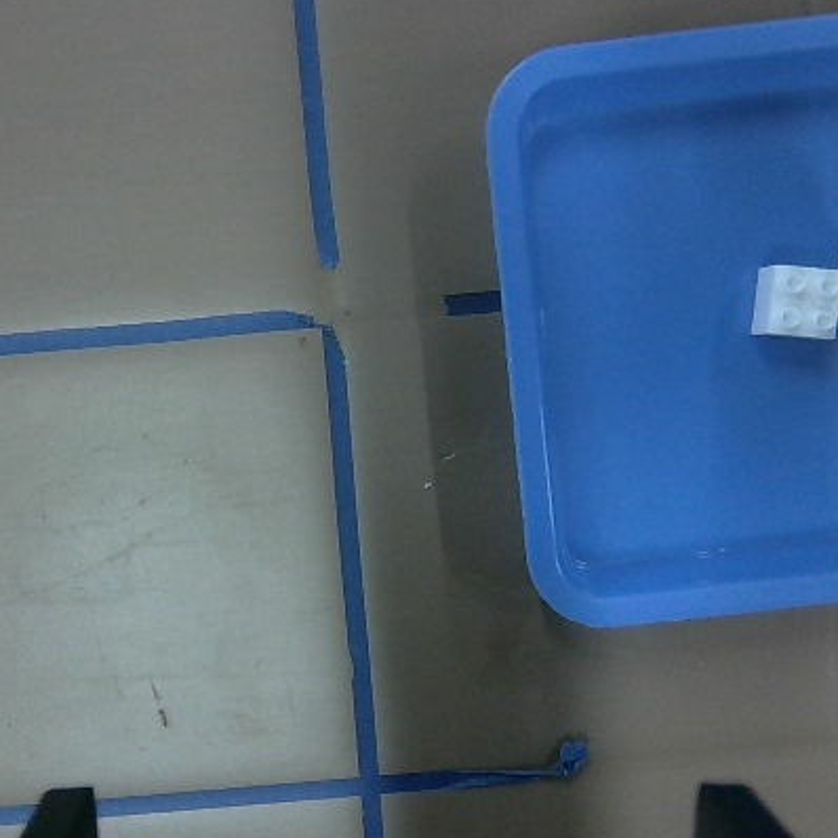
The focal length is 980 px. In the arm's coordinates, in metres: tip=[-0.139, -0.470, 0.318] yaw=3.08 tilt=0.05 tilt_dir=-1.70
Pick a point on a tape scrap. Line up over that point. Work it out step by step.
Tape scrap: at (567, 754)
Where the gripper would land: (354, 521)
Error right in the image ≈ 0.107 m
Error up in the image ≈ -0.122 m
Image right, in the arm's axes = (cos(yaw), sin(yaw)) = (cos(3.08), sin(3.08)) = (-0.998, 0.062)
Image up, in the arm's axes = (-sin(yaw), cos(yaw)) = (-0.062, -0.998)
Move = error right × image right + error up × image up = 0.107 × (-0.998, 0.062) + (-0.122) × (-0.062, -0.998) = (-0.099, 0.128) m
New position = tip + move = (-0.139, -0.470) + (-0.099, 0.128) = (-0.238, -0.342) m
Distance to move = √((-0.099)² + 0.128²) = 0.162 m
Lined up to begin with (within 0.02 m)? 0.162 ≥ 0.02, so no
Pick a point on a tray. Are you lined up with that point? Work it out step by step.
Tray: at (742, 590)
Where the gripper would land: (354, 521)
Error right in the image ≈ 0.178 m
Error up in the image ≈ -0.031 m
Image right, in the arm's axes = (cos(yaw), sin(yaw)) = (cos(3.08), sin(3.08)) = (-0.998, 0.062)
Image up, in the arm's axes = (-sin(yaw), cos(yaw)) = (-0.062, -0.998)
Move = error right × image right + error up × image up = 0.178 × (-0.998, 0.062) + (-0.031) × (-0.062, -0.998) = (-0.176, 0.042) m
New position = tip + move = (-0.139, -0.470) + (-0.176, 0.042) = (-0.315, -0.428) m
Distance to move = √((-0.176)² + 0.042²) = 0.181 m
Lined up (within 0.02 m)? 0.181 ≥ 0.02, so no
